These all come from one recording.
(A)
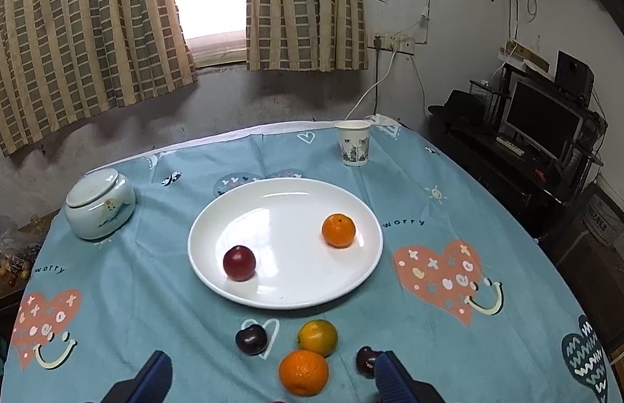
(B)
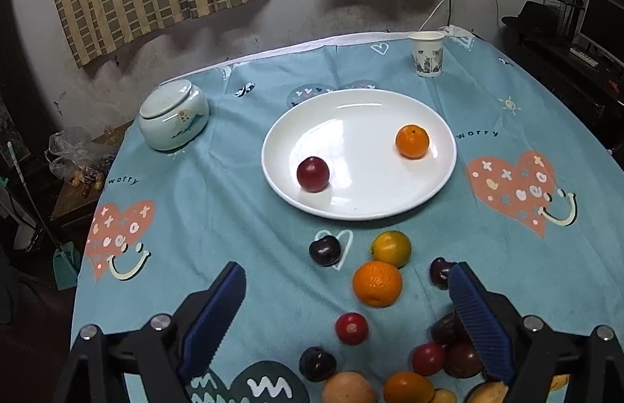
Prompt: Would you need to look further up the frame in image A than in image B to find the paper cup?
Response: no

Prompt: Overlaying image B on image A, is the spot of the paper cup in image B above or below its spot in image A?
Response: above

